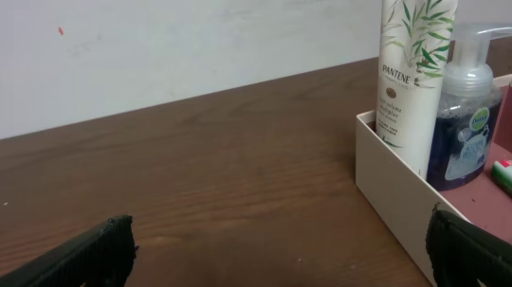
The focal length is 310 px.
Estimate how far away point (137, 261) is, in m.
0.298
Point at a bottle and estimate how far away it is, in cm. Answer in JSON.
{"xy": [471, 97], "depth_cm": 27.2}
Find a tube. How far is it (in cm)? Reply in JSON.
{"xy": [418, 0], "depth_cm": 21.7}
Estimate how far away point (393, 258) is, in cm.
26.7
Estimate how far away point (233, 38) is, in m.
0.577
